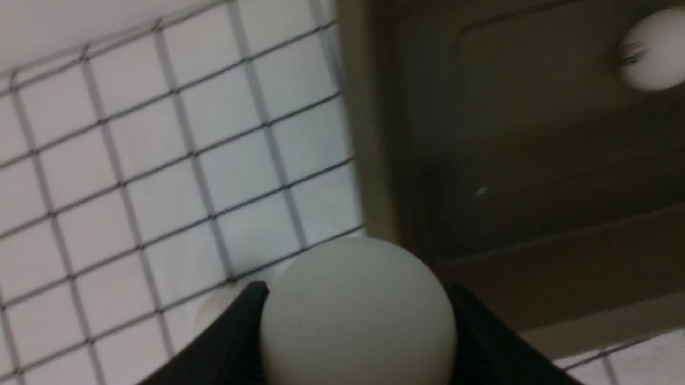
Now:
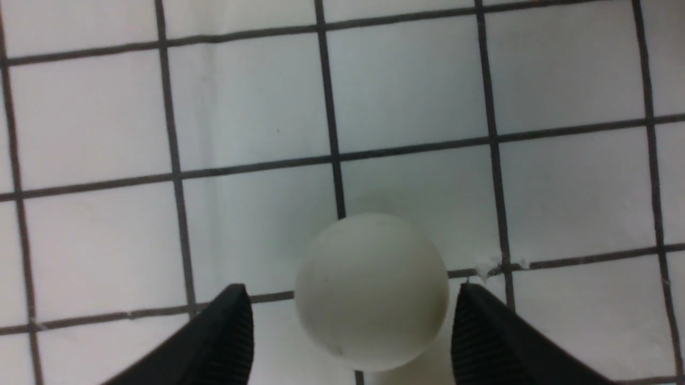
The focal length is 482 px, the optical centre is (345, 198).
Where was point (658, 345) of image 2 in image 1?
out of view
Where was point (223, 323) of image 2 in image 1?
on the gripper
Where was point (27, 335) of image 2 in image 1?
out of view
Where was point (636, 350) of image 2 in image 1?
out of view
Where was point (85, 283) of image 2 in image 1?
out of view
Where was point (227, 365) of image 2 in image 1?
on the gripper
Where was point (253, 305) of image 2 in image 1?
on the gripper
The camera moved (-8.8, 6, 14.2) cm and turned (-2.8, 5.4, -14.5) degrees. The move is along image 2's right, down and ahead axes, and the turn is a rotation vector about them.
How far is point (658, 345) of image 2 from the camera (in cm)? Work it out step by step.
Same point in image 1: out of view, so can't triangulate
Estimated depth: about 15.0 cm
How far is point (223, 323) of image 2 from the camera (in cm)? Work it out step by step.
Same point in image 1: it moves with the camera, so can't triangulate
Estimated depth: about 9.4 cm
